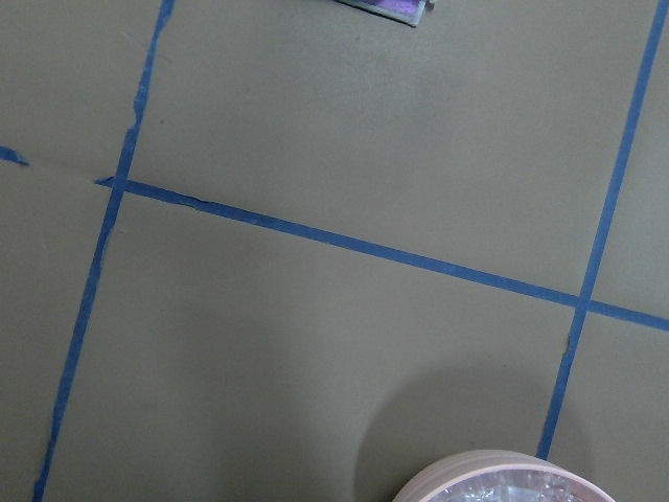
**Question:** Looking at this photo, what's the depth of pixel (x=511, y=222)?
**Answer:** Around 41.1 centimetres.

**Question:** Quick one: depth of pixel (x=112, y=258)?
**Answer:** Roughly 39.6 centimetres from the viewpoint.

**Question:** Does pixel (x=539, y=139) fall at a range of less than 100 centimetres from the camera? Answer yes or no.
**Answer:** yes

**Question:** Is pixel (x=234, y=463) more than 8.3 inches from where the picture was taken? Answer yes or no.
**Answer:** yes

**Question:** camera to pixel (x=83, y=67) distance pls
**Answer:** 39.1 centimetres from the camera.

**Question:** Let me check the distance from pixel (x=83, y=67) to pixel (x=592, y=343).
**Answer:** It comes to 48.5 centimetres.

